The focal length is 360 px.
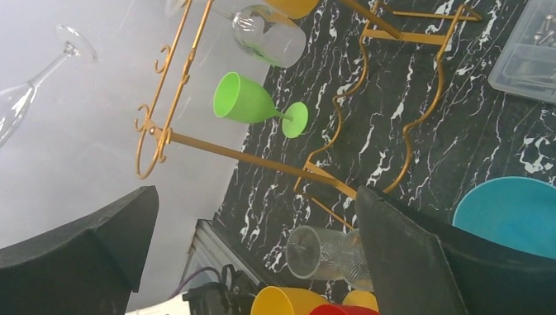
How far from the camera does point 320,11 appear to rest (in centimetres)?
73.7

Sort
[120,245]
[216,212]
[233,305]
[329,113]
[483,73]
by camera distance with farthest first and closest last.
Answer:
[216,212], [329,113], [233,305], [483,73], [120,245]

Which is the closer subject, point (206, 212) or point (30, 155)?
point (30, 155)

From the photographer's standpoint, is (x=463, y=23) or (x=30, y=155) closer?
(x=463, y=23)

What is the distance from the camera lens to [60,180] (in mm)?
715

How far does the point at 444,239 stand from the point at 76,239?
88mm

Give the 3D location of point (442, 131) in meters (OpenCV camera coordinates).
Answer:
(0.218, -0.035, 0.484)

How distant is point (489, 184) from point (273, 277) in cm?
48.0

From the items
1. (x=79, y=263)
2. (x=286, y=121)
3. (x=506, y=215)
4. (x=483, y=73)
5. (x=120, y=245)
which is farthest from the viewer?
(x=286, y=121)

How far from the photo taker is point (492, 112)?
442mm

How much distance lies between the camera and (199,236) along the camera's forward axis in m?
0.92

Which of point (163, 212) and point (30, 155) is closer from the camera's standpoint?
point (30, 155)

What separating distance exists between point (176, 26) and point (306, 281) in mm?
578

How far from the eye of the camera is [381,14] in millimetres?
609

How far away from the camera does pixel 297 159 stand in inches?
27.40

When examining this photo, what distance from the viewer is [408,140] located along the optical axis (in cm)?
51.0

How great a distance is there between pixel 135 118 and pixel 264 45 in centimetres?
42.9

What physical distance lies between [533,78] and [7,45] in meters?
0.79

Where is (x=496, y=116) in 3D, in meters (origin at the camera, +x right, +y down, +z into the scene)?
(0.261, -0.049, 0.438)

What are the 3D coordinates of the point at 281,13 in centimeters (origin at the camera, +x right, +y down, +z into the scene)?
(0.4, -20.0, 49.1)

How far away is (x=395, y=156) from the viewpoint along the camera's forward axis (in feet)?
1.74

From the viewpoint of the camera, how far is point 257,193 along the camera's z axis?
76.9 cm

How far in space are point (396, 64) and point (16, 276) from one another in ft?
1.90
